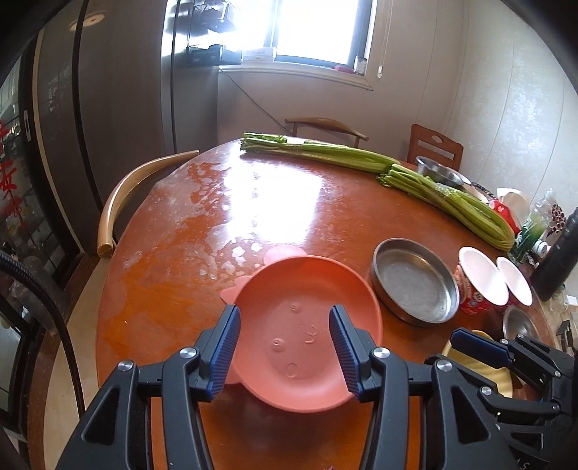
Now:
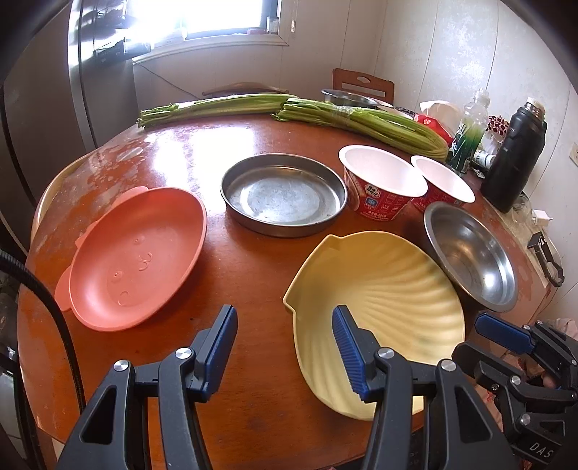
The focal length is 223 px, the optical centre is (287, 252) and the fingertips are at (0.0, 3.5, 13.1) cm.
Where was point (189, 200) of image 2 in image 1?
[355, 282]
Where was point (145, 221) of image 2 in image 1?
[303, 288]
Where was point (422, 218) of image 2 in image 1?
[500, 320]
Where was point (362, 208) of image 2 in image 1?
[463, 305]
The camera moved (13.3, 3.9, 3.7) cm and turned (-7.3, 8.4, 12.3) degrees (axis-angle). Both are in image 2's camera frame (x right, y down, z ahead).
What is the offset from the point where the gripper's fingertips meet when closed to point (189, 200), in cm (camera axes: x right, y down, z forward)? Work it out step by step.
In image 1: (355, 282)
Lens distortion: too large to triangulate
Depth ≈ 19.4 cm
Right of the camera ≈ -9.3 cm
Down from the camera ≈ -5.0 cm
From the fingertips = (right, down, depth) − fingertips = (-9.3, -5.0, 19.4) − (0.0, 3.5, 13.1) = (-9.3, -8.5, 6.3) cm
Between the fingers? no
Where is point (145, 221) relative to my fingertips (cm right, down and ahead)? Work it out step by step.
In image 1: (303, 288)
Lens distortion: too large to triangulate
Depth ≈ 19.4 cm
Right of the camera ≈ -14.7 cm
Down from the camera ≈ -3.3 cm
From the fingertips = (right, down, depth) − fingertips = (-14.7, -3.3, 19.4) − (0.0, 3.5, 13.1) = (-14.7, -6.8, 6.3) cm
Between the fingers? no
